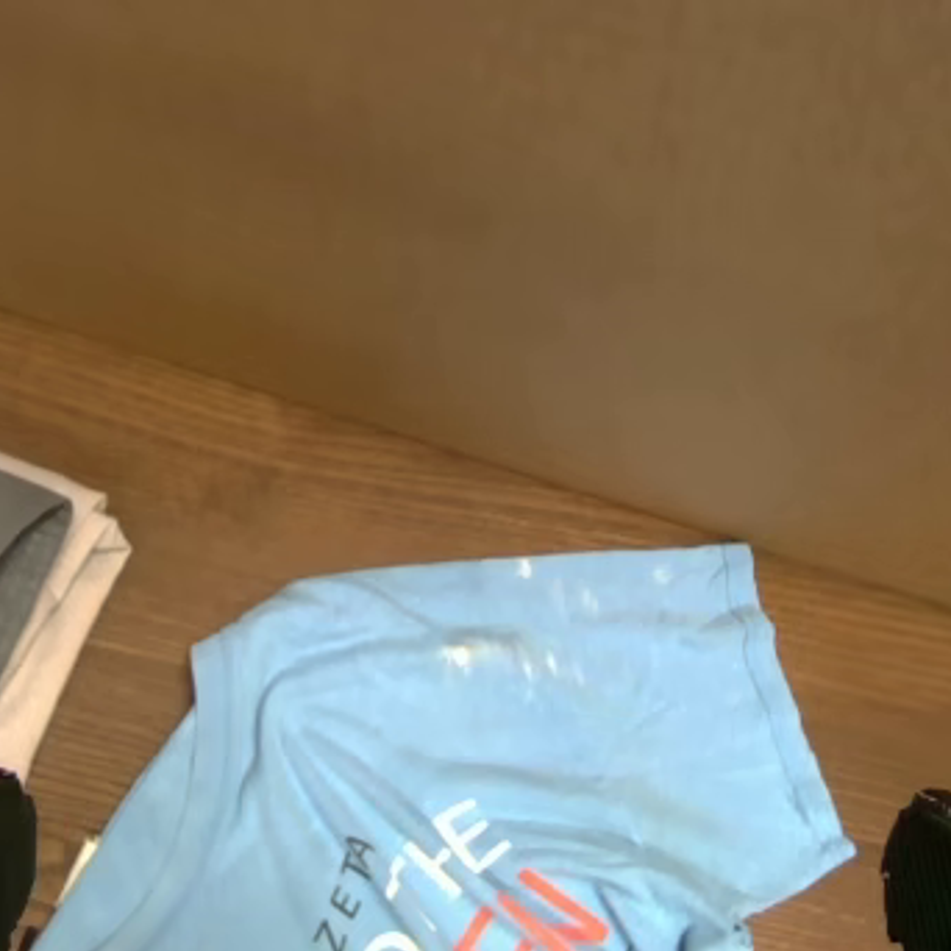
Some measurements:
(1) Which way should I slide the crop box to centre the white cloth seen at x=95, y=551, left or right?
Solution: left
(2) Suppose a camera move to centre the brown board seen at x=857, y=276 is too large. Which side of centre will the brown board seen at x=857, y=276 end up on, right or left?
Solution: left
